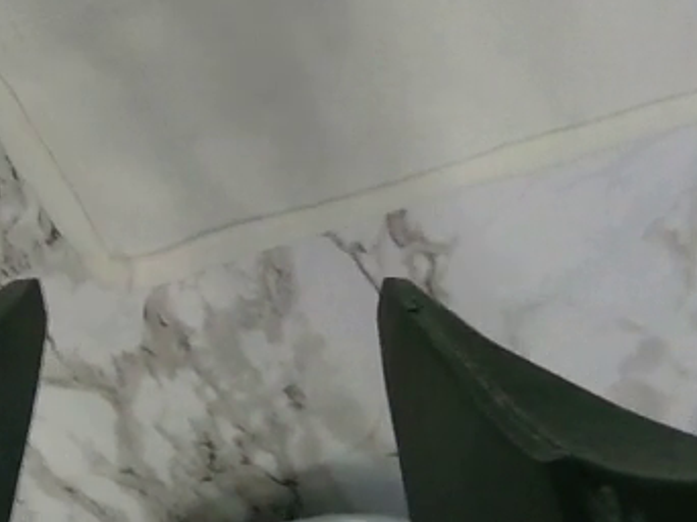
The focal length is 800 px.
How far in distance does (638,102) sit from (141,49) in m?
0.13

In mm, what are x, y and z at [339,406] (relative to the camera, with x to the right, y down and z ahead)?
(-4, 46, 263)

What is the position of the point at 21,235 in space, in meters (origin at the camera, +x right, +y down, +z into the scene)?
(-0.089, -0.007, 0.209)

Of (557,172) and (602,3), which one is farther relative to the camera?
(557,172)

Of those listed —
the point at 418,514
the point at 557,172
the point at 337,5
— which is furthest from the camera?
the point at 557,172

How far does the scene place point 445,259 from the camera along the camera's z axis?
23.5 cm

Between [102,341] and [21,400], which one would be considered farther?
[102,341]

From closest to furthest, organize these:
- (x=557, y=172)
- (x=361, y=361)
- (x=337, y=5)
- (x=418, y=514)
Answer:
1. (x=418, y=514)
2. (x=337, y=5)
3. (x=557, y=172)
4. (x=361, y=361)

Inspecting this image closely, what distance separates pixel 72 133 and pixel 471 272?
119 mm

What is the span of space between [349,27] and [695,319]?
0.15 m

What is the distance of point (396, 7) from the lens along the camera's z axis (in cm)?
19.0

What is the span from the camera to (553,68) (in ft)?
0.68

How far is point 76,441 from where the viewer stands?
10.05 inches

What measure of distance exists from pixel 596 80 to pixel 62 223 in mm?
144

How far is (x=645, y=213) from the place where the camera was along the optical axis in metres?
0.24

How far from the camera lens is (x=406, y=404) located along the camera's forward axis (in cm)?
13.1

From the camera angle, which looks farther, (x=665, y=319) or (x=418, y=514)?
(x=665, y=319)

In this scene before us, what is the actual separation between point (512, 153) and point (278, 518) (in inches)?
6.11

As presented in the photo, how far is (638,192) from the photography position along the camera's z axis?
0.23 metres

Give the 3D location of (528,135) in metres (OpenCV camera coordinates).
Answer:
(0.047, -0.033, 0.216)

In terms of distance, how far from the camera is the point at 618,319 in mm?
258

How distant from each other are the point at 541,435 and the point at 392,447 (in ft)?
0.66

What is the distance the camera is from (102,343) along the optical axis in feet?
0.77
